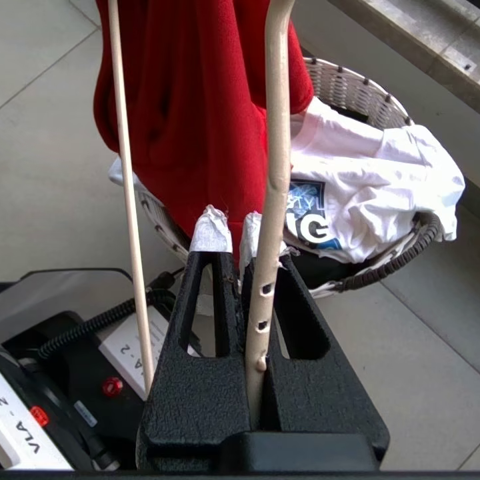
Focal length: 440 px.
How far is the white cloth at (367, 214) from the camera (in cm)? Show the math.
Actual size ≈ 17.1 cm
Opposite edges: (359, 262), (382, 130)
Size in the image = sqrt((382 - 359)^2 + (262 - 130)^2) = 134 px
Depth = focal length * actual size / size in the image = 440 * 17.1 / 134 = 56.1 cm
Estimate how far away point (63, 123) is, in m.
1.011
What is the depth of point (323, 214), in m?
0.561
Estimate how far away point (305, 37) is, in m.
0.891
